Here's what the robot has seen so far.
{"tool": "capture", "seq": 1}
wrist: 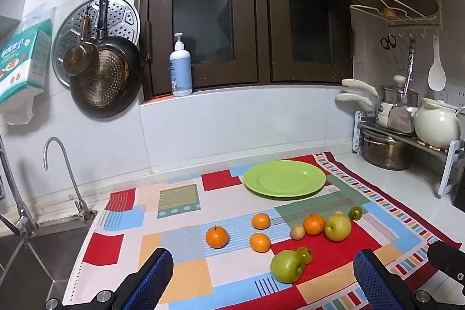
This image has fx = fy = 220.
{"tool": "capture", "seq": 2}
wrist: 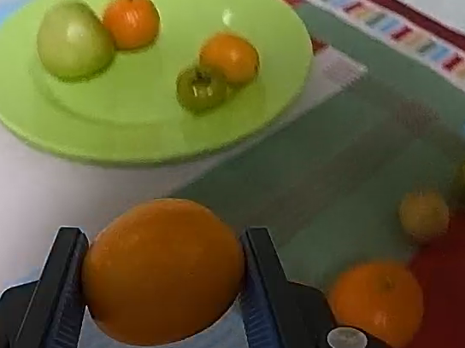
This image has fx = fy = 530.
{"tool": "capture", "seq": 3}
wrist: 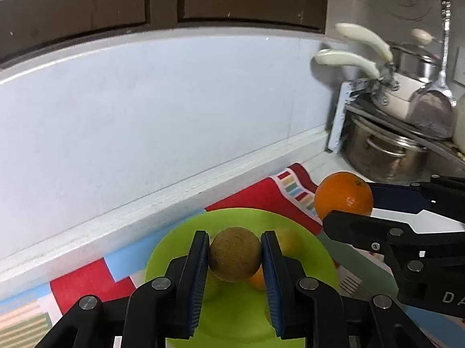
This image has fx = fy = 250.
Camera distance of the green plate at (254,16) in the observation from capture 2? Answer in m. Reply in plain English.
It's roughly 0.376m from the lens.

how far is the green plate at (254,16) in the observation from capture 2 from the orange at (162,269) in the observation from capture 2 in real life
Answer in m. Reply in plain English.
They're about 0.300m apart.

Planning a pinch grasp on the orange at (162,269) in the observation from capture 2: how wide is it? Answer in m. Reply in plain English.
My estimate is 0.035m.

